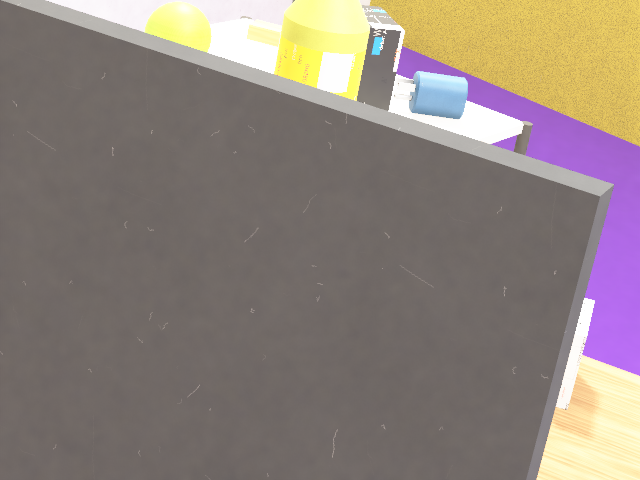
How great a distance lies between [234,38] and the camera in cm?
150.5

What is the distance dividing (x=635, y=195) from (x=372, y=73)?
3390 millimetres

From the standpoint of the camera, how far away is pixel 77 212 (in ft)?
2.560

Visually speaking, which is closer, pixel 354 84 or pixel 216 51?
pixel 354 84

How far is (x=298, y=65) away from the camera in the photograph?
3.920 ft

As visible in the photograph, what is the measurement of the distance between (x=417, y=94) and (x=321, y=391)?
663mm

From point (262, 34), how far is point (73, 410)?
0.745m

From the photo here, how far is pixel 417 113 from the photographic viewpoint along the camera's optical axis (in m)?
1.391

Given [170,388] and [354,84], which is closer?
[170,388]

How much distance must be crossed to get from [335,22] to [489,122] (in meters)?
0.267

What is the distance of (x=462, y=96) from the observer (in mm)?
1380

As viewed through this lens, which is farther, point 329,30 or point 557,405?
point 557,405

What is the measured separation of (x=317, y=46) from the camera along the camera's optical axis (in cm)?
118.5

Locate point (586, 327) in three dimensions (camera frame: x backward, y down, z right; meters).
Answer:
(-1.409, 0.075, 0.229)

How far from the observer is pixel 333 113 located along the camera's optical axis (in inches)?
27.73

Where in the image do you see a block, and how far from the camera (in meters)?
[264,32], 1.503 meters

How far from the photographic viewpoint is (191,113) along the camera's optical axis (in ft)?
2.416

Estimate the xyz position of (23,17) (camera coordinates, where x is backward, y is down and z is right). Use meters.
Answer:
(-0.763, -0.104, -0.138)
